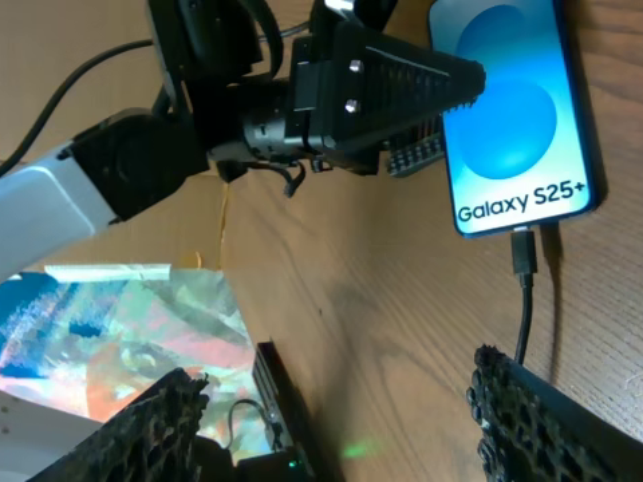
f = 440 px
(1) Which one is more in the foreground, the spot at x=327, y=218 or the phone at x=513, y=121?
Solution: phone at x=513, y=121
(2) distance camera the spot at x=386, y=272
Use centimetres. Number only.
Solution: 37.1
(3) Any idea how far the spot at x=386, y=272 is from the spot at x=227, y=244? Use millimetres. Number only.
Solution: 569
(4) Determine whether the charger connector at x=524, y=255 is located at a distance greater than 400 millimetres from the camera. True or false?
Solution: false
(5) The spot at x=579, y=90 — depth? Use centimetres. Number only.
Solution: 21.7
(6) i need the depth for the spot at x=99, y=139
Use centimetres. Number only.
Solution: 24.9
